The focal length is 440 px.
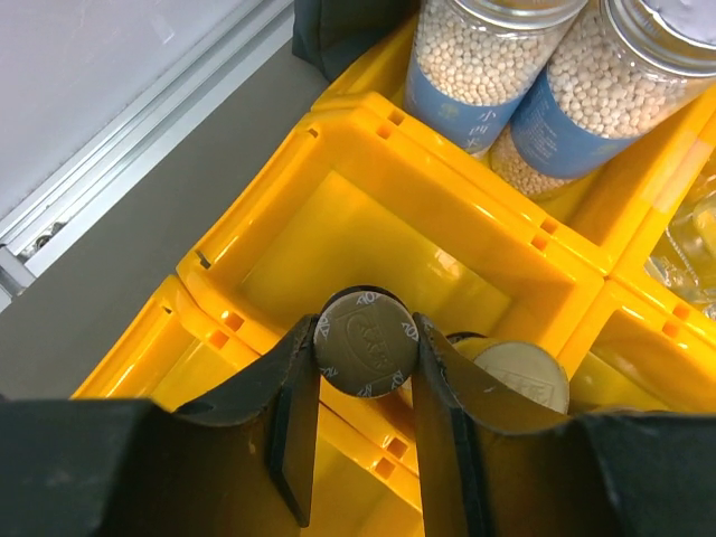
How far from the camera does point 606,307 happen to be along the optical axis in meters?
0.196

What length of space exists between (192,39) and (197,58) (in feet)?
0.067

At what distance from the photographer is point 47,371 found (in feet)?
0.853

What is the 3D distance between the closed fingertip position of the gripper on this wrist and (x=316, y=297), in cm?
12.2

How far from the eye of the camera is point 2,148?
11.37 inches

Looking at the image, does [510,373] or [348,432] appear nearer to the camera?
[510,373]

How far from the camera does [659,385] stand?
0.789 feet

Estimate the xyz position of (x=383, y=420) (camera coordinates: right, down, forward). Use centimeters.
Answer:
(0.8, 6.4, 18.6)

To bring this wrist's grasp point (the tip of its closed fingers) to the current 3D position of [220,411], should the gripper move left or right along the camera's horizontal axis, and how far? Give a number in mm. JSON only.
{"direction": "left", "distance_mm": 25}

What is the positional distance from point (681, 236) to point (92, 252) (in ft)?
1.157

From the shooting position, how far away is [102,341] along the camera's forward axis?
0.866ft

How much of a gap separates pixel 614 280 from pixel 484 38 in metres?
0.121

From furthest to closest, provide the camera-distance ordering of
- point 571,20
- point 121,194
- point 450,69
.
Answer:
point 121,194
point 450,69
point 571,20

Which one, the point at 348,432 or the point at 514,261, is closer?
the point at 348,432

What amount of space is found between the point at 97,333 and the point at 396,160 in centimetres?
20.8

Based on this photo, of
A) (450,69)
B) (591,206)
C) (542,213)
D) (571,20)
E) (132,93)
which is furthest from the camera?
(132,93)

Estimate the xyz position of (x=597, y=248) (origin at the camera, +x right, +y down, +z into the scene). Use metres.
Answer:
(0.108, -0.009, 0.199)

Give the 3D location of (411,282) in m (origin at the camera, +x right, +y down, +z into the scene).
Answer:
(0.029, 0.008, 0.271)

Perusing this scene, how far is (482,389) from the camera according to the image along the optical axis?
83 mm

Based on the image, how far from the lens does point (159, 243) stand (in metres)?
0.275

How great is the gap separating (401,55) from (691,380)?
22.8 centimetres

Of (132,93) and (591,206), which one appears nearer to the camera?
(591,206)

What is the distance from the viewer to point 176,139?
29.5cm

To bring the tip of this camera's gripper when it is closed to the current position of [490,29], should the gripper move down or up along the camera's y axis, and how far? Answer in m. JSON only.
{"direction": "up", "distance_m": 0.103}

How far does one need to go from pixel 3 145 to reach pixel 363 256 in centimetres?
25.1

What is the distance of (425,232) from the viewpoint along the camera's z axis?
0.266m

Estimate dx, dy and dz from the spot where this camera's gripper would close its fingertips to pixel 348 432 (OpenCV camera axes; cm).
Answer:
(-0.7, 4.9, 3.4)
